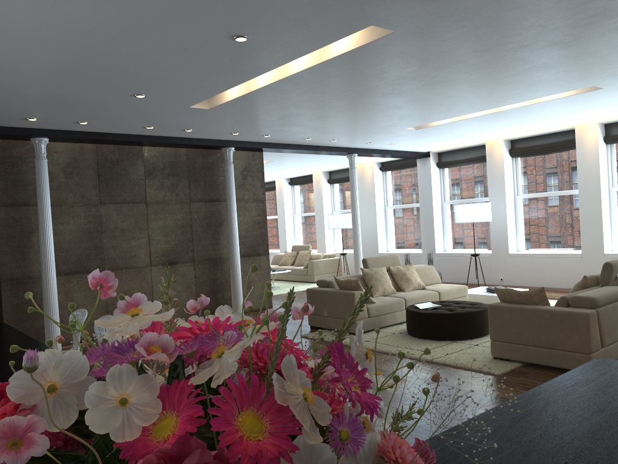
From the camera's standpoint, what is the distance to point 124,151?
8236 millimetres

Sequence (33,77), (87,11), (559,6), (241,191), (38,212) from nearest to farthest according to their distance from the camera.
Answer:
(87,11), (559,6), (33,77), (38,212), (241,191)

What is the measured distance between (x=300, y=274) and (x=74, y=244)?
23.0ft

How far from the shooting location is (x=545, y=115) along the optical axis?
843 centimetres

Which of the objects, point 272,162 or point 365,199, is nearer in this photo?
point 272,162

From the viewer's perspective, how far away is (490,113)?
7.97 metres

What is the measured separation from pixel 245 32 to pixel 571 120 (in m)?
7.03

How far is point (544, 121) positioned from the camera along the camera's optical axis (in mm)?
9008

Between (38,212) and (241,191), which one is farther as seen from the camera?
(241,191)

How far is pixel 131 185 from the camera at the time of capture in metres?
8.29

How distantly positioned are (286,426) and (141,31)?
4.06 metres

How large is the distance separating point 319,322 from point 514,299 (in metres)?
2.99

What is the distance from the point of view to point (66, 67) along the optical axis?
463 centimetres

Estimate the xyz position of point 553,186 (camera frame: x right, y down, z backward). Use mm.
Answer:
(4823, -898, -10548)

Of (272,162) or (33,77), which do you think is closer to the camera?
(33,77)

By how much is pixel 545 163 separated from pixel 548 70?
5.40 meters

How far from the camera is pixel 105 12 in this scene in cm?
354

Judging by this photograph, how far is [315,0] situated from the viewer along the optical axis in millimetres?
3553

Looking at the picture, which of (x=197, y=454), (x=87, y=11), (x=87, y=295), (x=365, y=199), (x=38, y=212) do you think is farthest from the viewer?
(x=365, y=199)

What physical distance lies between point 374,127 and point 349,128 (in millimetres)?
409

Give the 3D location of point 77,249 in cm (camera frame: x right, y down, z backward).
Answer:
(-335, 26, -775)

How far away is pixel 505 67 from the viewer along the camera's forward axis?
18.1 feet

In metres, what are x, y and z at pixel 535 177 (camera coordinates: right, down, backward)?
(4.58, -1.10, -10.82)
